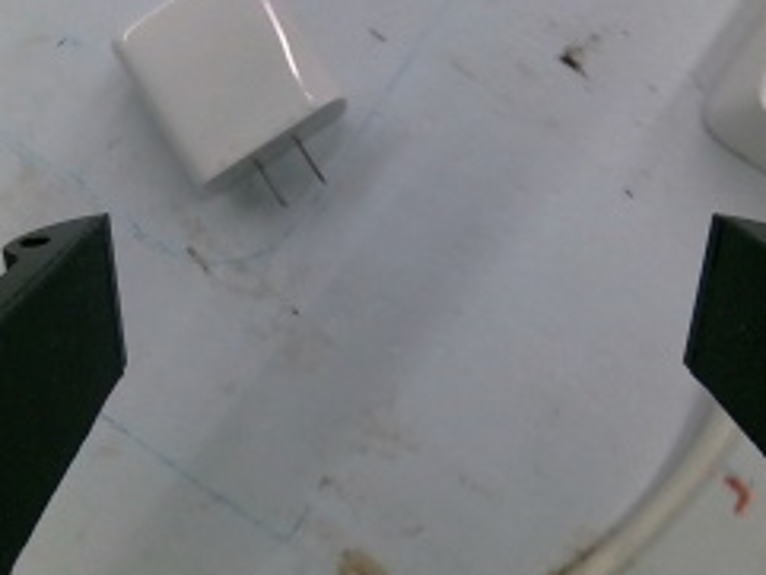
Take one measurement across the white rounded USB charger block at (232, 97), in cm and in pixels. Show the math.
Real size ≈ 4.4 cm
Endpoints: (170, 139), (308, 48)
Size in the image = √((308 − 170)² + (139 − 48)²) = 165 px
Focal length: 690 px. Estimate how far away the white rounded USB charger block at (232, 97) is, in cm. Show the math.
Distance = focal length × real size ÷ size in the image = 690 × 4.4 ÷ 165 = 18.4 cm
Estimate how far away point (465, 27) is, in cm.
20.5
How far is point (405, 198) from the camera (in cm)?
20.5
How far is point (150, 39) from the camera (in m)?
0.185
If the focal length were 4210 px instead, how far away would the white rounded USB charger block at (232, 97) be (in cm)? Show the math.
Distance = focal length × real size ÷ size in the image = 4210 × 4.4 ÷ 165 = 112.3 cm
